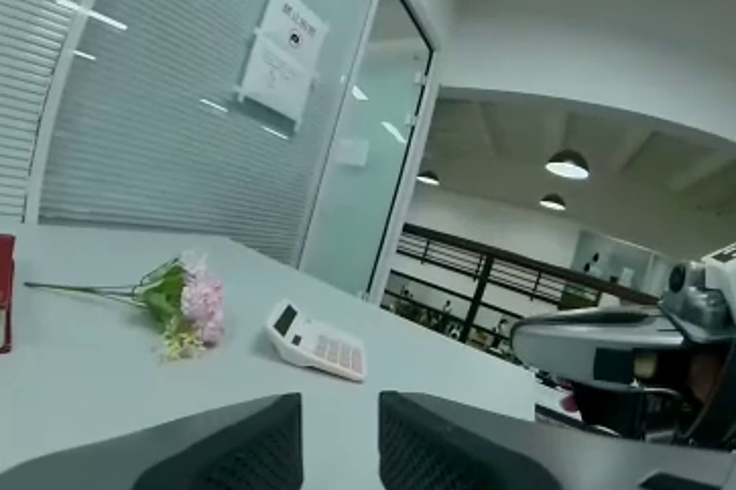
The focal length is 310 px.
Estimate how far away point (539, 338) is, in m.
0.167
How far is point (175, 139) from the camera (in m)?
0.889
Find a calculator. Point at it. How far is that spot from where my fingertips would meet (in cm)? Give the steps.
Where the fingertips would meet: pixel (357, 392), depth ≈ 11.0 cm
Calculator: pixel (320, 340), depth ≈ 42.8 cm
Forward = object depth - fingertip depth = 42.8 - 11.0 = 31.8 cm
Right of the fingertips ≈ -3.2 cm
Down from the fingertips ≈ 7.4 cm
Distance = √(forward² + right² + down²) = √(31.8² + (-3.2)² + 7.4²) = 32.8 cm
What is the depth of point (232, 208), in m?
1.162
